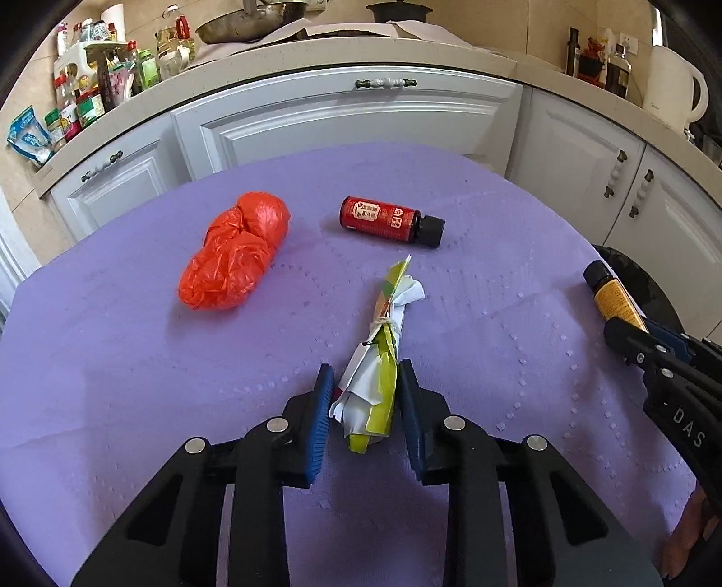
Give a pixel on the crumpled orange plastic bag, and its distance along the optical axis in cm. (235, 258), 13.0 centimetres
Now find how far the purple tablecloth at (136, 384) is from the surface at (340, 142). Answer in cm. 51.7
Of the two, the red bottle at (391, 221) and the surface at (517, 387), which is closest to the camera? surface at (517, 387)
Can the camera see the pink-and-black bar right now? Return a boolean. false
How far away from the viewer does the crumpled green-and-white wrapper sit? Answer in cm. 11.0
